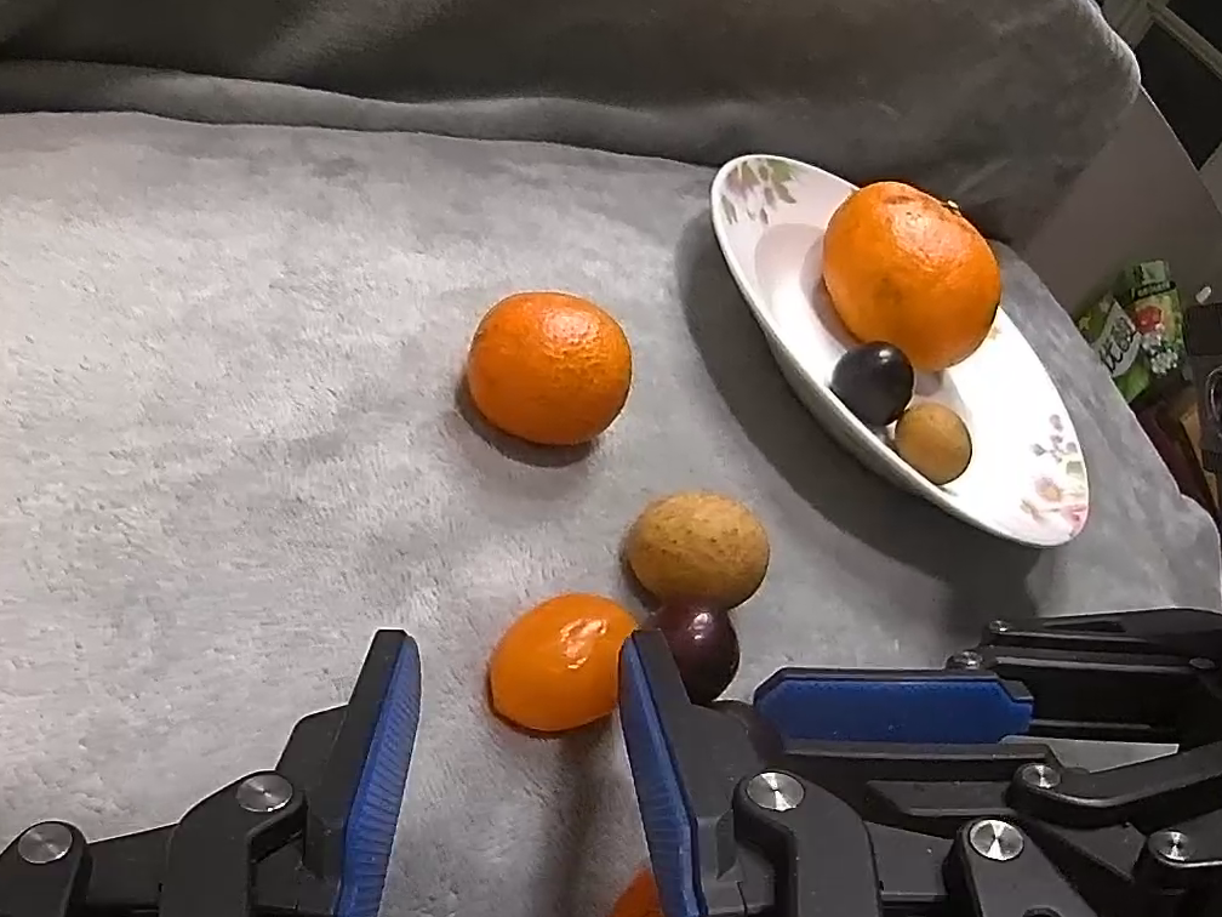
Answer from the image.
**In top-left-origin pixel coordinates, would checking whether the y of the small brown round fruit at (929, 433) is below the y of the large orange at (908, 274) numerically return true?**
No.

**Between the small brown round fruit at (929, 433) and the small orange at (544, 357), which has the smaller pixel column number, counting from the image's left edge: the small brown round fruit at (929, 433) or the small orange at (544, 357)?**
The small orange.

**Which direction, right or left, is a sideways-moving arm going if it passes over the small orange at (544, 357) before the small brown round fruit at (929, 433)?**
Right.

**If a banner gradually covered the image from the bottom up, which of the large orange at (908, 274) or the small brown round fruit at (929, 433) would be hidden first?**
The small brown round fruit.

